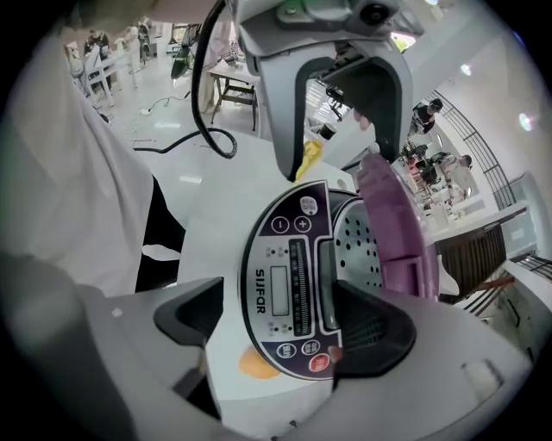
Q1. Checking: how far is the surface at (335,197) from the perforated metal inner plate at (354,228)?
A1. Looks like 3.8 inches.

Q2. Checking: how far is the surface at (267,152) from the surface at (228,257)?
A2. Looks like 14.0 inches.

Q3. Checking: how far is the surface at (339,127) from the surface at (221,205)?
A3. Looks like 47.5 inches.

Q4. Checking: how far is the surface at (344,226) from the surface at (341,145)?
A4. Looks like 42.0 inches.

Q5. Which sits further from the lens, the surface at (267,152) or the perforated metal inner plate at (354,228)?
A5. The farther one is the surface at (267,152).

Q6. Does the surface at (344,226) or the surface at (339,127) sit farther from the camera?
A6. My answer is the surface at (339,127).

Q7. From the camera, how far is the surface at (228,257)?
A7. Looks like 10.7 inches.

